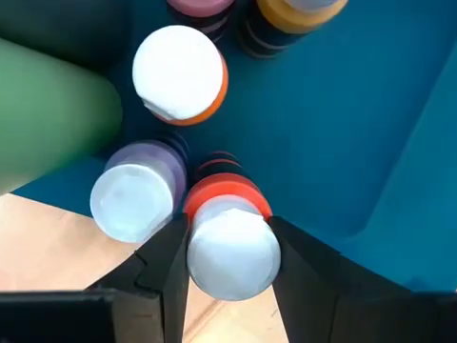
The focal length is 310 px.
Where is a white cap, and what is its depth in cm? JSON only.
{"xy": [176, 76], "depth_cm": 8.9}
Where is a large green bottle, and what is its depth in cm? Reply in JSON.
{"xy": [3, 112], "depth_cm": 6.7}
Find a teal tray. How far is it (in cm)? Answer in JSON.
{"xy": [356, 122], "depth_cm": 19.6}
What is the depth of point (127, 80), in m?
0.186
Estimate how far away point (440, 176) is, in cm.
17.1
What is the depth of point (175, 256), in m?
0.074
